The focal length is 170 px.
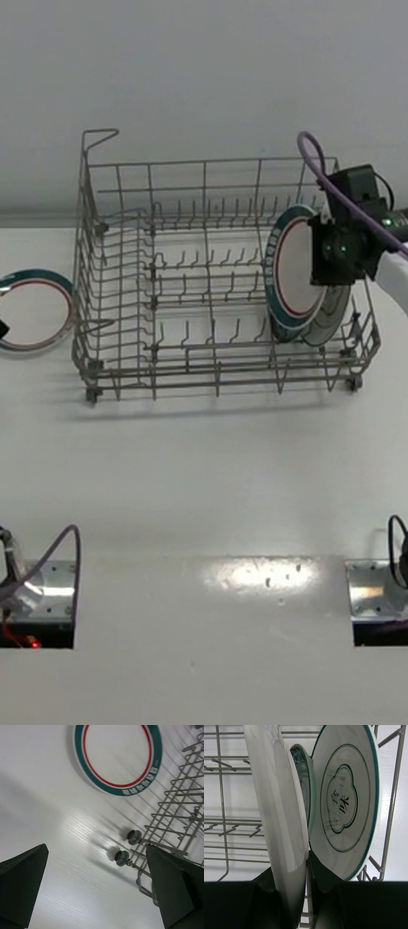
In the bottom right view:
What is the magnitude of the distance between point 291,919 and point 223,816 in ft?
1.06

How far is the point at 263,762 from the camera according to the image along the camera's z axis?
63mm

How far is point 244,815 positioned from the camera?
349mm

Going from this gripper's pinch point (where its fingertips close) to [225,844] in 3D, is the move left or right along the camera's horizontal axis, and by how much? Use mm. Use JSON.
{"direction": "left", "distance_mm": 171}

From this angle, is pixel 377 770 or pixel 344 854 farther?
pixel 344 854

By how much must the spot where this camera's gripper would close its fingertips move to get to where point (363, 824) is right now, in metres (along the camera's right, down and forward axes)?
(0.063, -0.025, 0.016)

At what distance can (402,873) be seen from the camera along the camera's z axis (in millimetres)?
354

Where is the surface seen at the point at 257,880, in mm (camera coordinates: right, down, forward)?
(-23, 25, 78)

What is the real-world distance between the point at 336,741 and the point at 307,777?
6.5 centimetres

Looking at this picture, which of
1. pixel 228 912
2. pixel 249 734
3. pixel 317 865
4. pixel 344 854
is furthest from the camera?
pixel 344 854

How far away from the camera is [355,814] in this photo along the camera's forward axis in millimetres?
179

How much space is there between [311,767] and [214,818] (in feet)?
0.87

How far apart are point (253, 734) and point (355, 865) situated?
0.14 metres

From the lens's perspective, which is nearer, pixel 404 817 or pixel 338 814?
pixel 338 814

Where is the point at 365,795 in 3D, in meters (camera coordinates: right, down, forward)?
(0.056, -0.030, 0.159)

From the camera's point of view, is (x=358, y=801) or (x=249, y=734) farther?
(x=358, y=801)

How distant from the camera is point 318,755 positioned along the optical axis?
0.25 m

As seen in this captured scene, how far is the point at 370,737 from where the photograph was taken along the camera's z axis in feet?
0.41

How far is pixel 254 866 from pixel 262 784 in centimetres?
33.9

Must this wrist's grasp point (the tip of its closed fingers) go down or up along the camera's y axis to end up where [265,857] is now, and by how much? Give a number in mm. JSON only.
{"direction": "down", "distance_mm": 42}

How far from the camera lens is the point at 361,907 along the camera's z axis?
0.03 m

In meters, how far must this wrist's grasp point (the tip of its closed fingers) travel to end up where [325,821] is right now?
0.12

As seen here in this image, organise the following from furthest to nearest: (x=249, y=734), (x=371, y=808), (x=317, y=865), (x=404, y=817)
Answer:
(x=404, y=817)
(x=371, y=808)
(x=317, y=865)
(x=249, y=734)

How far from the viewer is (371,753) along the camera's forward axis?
0.12 meters

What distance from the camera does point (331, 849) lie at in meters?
0.24

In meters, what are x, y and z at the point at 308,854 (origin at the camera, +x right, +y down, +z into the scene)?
(0.001, 0.019, 0.117)

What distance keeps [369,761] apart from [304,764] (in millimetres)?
80
